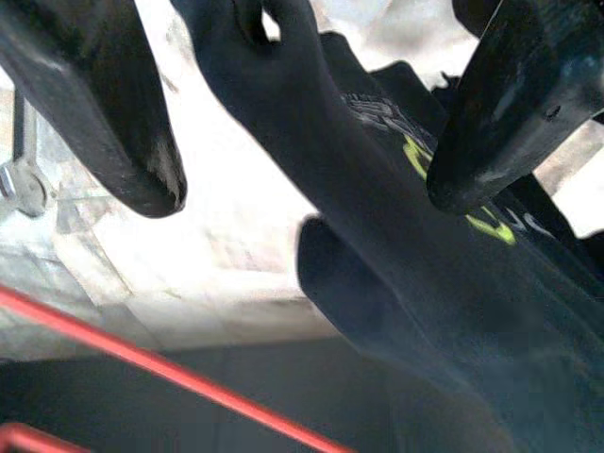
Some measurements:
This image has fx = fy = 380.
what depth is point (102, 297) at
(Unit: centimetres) around 111.5 cm
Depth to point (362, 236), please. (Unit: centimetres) around 10.5 cm
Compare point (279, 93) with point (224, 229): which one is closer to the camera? point (279, 93)
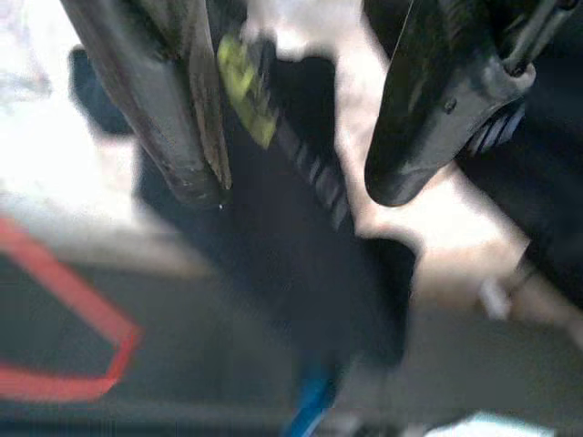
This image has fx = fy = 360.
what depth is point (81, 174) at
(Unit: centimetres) around 100.4 cm
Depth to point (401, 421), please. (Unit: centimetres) around 86.7 cm
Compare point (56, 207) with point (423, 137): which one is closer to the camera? point (423, 137)
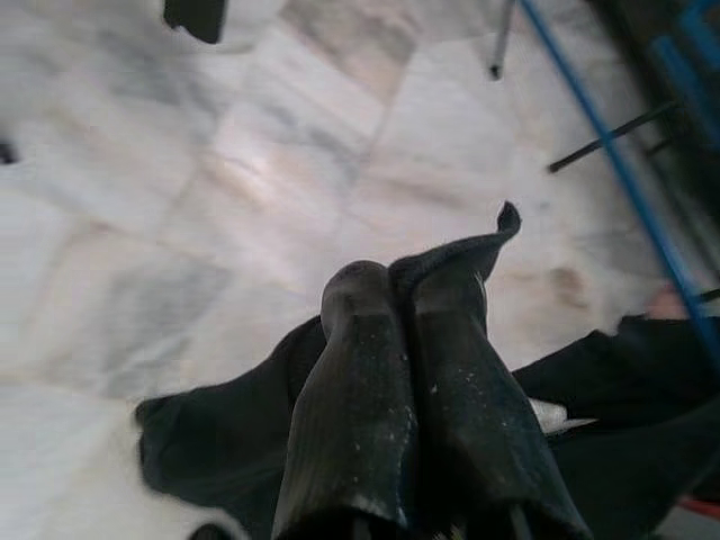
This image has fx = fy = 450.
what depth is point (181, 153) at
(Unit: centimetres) around 80.4 cm
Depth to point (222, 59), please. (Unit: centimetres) around 88.9 cm
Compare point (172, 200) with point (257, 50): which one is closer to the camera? point (172, 200)
